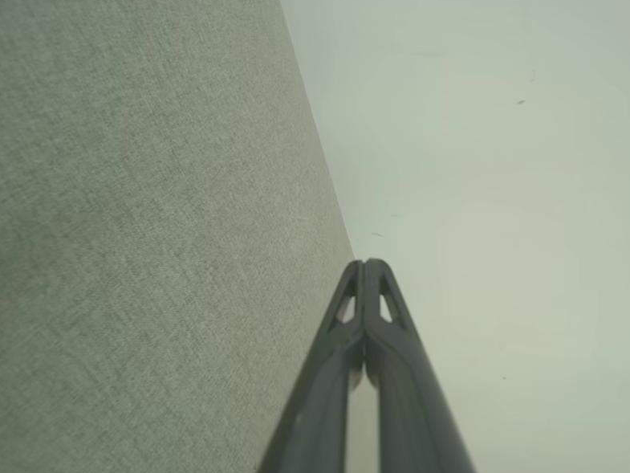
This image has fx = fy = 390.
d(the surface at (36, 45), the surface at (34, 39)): 0.2 centimeters.
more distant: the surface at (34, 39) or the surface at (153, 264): The surface at (153, 264).
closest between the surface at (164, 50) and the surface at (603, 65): The surface at (164, 50).
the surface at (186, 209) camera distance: 22.0 centimeters.
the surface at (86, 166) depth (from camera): 16.7 centimeters.
